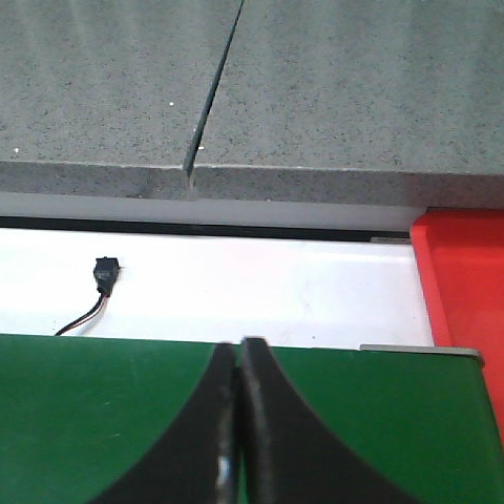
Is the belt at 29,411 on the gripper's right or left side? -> left
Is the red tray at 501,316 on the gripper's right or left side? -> right
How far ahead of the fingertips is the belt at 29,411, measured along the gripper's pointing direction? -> about 17.1 cm
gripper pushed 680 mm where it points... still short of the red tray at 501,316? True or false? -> false
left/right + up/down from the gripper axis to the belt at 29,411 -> left by 13.4 cm / down by 14.5 cm
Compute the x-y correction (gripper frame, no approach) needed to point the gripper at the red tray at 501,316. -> right by 22.2 cm / down by 14.6 cm
